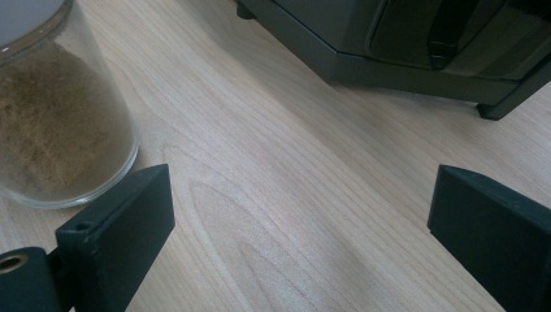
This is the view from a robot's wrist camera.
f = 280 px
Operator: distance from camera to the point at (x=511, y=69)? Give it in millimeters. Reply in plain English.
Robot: The range from the camera to the point at (x=511, y=69) is 114 mm.
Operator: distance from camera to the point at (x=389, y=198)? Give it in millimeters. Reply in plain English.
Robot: The range from the camera to the point at (x=389, y=198) is 115 mm.
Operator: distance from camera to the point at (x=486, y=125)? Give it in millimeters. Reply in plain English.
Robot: The range from the camera to the point at (x=486, y=125) is 147 mm.
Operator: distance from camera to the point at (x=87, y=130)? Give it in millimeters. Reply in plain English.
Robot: The range from the camera to the point at (x=87, y=130) is 78 mm.
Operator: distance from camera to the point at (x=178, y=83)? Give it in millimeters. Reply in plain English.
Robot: The range from the camera to the point at (x=178, y=83) is 134 mm.
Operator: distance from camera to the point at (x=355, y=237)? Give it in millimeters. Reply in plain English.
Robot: The range from the camera to the point at (x=355, y=237) is 104 mm.
